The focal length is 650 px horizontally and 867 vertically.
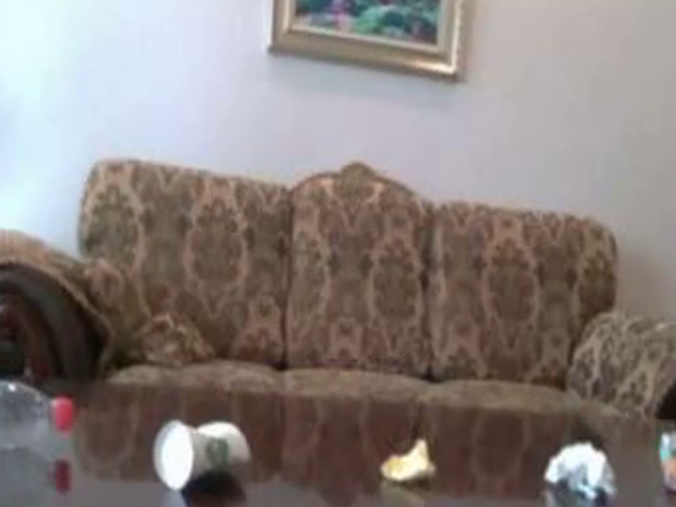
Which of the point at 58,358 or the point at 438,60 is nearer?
the point at 58,358

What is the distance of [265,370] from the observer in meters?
2.095

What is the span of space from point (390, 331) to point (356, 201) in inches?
15.31

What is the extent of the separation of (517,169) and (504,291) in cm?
55.3

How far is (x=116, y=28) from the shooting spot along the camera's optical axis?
8.595 feet

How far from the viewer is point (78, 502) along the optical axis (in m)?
0.647

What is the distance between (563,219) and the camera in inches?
99.93

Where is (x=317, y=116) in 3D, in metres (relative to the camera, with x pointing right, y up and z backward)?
(-0.081, 0.420, -2.707)

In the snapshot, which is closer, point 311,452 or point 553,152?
point 311,452

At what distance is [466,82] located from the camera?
2782 mm

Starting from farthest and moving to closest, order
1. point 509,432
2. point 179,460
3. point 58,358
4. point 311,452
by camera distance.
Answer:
1. point 58,358
2. point 509,432
3. point 311,452
4. point 179,460

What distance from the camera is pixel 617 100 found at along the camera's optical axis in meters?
2.857

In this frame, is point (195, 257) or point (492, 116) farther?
point (492, 116)

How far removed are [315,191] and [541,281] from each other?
898 millimetres

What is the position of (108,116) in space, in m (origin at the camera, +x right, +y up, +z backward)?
(-0.903, 0.403, -2.606)

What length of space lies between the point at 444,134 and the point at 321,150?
526 mm

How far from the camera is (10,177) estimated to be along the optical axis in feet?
8.389

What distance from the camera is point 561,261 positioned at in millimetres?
2470

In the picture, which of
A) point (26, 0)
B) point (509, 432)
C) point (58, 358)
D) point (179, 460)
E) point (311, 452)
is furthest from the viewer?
point (26, 0)

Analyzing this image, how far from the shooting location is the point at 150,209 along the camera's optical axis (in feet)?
7.590

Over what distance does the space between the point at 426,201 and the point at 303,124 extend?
1.870 ft

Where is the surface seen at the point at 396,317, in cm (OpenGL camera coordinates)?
(22.1, -17.6, -238.1)

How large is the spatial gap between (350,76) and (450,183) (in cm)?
53.5
